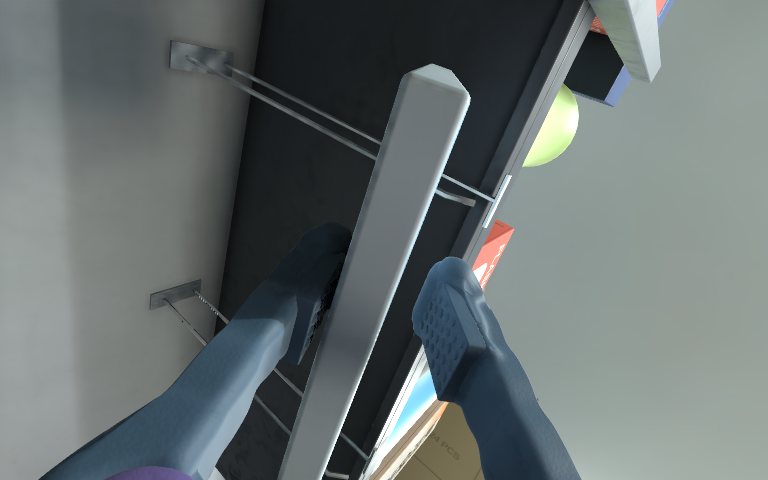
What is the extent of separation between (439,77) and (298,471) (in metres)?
0.125

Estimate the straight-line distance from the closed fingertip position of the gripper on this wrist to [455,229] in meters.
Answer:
0.209

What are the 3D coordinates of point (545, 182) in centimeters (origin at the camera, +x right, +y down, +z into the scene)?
(66.4, -23.6, 161.1)

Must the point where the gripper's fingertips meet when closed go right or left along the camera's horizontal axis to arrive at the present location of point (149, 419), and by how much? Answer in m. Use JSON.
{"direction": "left", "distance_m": 0.036}

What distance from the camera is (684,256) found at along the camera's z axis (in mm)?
1394

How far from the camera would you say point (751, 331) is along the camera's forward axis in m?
1.330

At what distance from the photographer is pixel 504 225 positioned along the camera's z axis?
1.610 feet

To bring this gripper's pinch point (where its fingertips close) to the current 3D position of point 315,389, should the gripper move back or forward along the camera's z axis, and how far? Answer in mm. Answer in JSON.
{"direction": "back", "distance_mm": 25}

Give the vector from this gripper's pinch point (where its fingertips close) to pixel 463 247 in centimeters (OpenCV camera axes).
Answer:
(6.3, -0.7, 17.9)

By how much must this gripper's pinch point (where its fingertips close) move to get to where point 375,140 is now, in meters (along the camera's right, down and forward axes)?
(-0.007, -0.093, 0.179)

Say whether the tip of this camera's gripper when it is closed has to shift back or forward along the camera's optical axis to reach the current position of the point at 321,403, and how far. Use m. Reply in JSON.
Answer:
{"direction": "back", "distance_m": 0.023}

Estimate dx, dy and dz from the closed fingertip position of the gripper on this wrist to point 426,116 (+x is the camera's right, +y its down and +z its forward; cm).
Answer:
(0.8, -3.7, -5.9)

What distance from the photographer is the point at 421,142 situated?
0.256ft

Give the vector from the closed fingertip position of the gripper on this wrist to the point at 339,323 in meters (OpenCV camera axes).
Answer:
(-0.012, 0.008, -0.036)

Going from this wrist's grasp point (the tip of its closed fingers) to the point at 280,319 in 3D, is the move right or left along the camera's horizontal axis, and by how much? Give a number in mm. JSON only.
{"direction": "left", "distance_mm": 24}

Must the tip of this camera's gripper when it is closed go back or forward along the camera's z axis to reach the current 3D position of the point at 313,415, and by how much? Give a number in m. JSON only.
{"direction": "back", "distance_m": 0.020}

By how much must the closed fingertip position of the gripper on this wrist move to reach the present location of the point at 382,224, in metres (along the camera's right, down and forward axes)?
(-0.001, -0.016, -0.049)

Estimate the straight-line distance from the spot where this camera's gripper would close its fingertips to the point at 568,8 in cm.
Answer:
21.9
